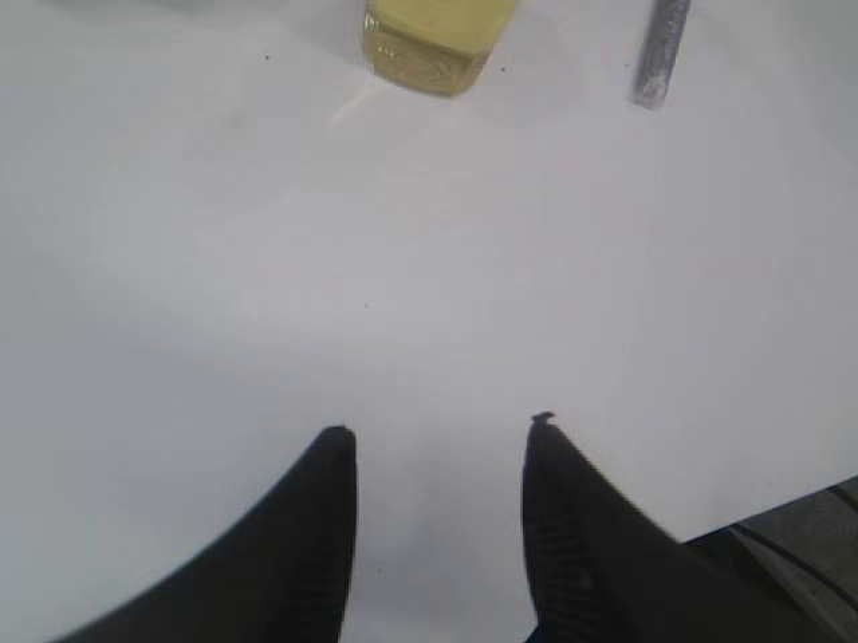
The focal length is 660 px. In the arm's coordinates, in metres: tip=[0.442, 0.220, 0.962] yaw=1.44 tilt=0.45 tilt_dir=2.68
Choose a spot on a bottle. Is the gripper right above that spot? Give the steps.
Bottle: pixel (431, 46)
Spot straight below the gripper: (371, 389)
Gap right in the image ≈ 0.021 m
Gap up in the image ≈ 0.152 m
Image right, in the arm's axes = (cos(yaw), sin(yaw)) = (cos(1.44), sin(1.44)) = (0.130, 0.991)
Image up, in the arm's axes = (-sin(yaw), cos(yaw)) = (-0.991, 0.130)
Move = gap right × image right + gap up × image up = 0.021 × (0.130, 0.991) + 0.152 × (-0.991, 0.130) = (-0.148, 0.041) m
Target = tip + move = (0.442, 0.220) + (-0.148, 0.041) = (0.294, 0.261) m
Length of the move = √((-0.148)² + 0.041²) = 0.154 m
Lined up (within 0.02 m)? 0.154 ≥ 0.02, so no
